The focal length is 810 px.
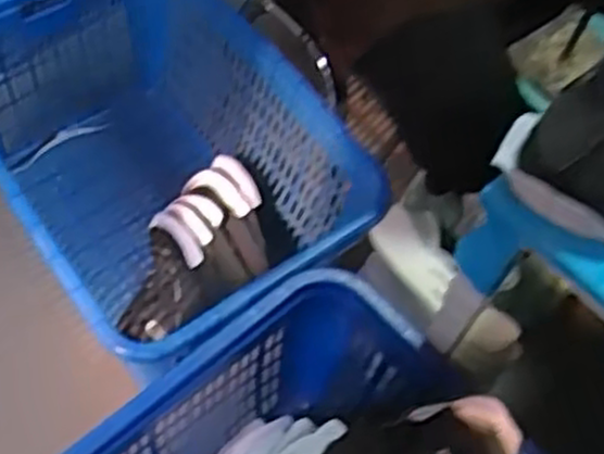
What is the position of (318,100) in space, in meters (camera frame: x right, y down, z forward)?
(0.029, -0.227, 1.442)

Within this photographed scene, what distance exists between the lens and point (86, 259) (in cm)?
158.6

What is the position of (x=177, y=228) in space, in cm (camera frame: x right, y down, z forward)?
(-22.8, 0.2, 147.3)

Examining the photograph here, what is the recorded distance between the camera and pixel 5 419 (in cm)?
155.1

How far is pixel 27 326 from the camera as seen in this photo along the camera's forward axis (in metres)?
1.628

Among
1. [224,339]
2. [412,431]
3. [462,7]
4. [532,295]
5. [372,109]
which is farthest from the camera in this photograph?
[372,109]

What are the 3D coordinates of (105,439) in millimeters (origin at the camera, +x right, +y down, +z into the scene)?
(-247, 264, 1032)

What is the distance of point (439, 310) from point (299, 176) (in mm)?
539

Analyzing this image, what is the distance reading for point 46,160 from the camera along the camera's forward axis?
168.8cm

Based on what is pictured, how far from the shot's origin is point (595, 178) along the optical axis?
0.798m

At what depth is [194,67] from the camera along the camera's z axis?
5.569ft

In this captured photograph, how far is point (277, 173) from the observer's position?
1.585 metres

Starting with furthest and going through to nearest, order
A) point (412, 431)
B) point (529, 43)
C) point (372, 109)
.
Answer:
1. point (372, 109)
2. point (529, 43)
3. point (412, 431)

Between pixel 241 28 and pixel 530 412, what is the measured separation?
91.9 centimetres

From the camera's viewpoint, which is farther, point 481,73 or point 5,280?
point 5,280

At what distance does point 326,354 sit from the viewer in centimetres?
142.9

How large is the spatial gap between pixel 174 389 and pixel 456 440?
36.3cm

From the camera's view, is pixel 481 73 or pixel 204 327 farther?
pixel 481 73

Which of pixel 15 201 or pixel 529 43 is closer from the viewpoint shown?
pixel 15 201

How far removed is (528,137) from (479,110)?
49.7cm

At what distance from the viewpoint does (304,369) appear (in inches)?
56.53

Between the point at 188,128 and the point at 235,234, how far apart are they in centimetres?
34.3

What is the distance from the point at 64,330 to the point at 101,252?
18.0 cm
